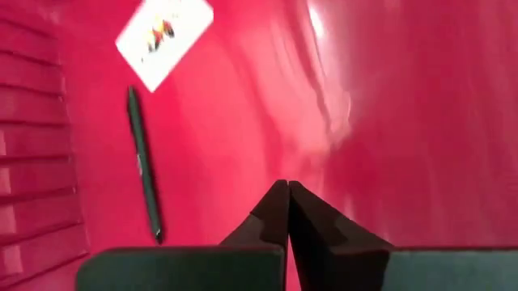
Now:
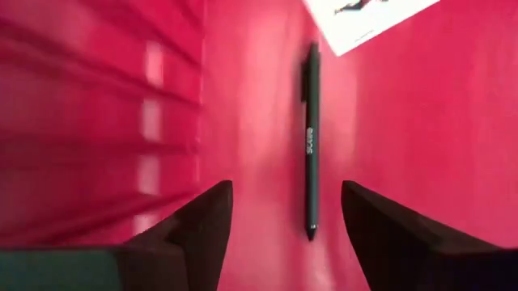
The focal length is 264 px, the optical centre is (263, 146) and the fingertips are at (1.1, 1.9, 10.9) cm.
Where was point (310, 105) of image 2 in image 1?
[135, 136]
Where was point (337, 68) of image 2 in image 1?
[154, 102]
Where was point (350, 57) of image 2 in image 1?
[161, 91]
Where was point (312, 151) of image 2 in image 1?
[143, 172]
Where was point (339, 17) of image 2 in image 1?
[146, 61]
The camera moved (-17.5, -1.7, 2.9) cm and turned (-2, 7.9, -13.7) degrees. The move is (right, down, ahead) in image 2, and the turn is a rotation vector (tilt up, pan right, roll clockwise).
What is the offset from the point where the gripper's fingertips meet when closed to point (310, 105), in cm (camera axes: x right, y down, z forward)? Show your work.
Same point in image 1: (135, 136)
Lens distortion: small
Corrected for the turn = (135, 136) rotated by (2, -7.9, 13.7) degrees = (94, 88)
Shift in x = 94 − 310 = -216 px
Pixels from centre = 94 − 263 = -169 px
Depth = (focal length × move right − pixels from centre × move ahead) / shift = (264 × (-17.5) − (-169) × 2.9) / (-216) = (-4620 − (-490.1)) / (-216) = -4129.9 / (-216) = 19.1 cm
Right of the camera = (x − centre x) × depth / focal length = (310 − 263) × 19.1 / 264 = 3.4 cm
Down from the camera = (y − centre y) × depth / focal length = (105 − 146) × 19.1 / 264 = -3.0 cm
Offset = (right, down, depth) − fingertips = (3.4, -3.0, 19.1) − (1.1, 1.9, 10.9) = (2.3, -4.9, 8.2) cm
Would the fingertips close on that exact spot? no
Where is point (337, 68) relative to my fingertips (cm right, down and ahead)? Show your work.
Same point in image 1: (154, 102)
Lens distortion: small
Corrected for the turn = (154, 102) rotated by (2, -7.9, 13.7) degrees = (124, 58)
Shift in x = 124 − 337 = -213 px
Pixels from centre = 124 − 263 = -139 px
Depth = (focal length × move right − pixels from centre × move ahead) / shift = (264 × (-17.5) − (-139) × 2.9) / (-213) = (-4620 − (-403.1)) / (-213) = -4216.9 / (-213) = 19.8 cm
Right of the camera = (x − centre x) × depth / focal length = (337 − 263) × 19.8 / 264 = 5.5 cm
Down from the camera = (y − centre y) × depth / focal length = (68 − 146) × 19.8 / 264 = -5.9 cm
Offset = (right, down, depth) − fingertips = (5.5, -5.9, 19.8) − (1.1, 1.9, 10.9) = (4.4, -7.8, 8.9) cm
Would the fingertips close on that exact spot? no
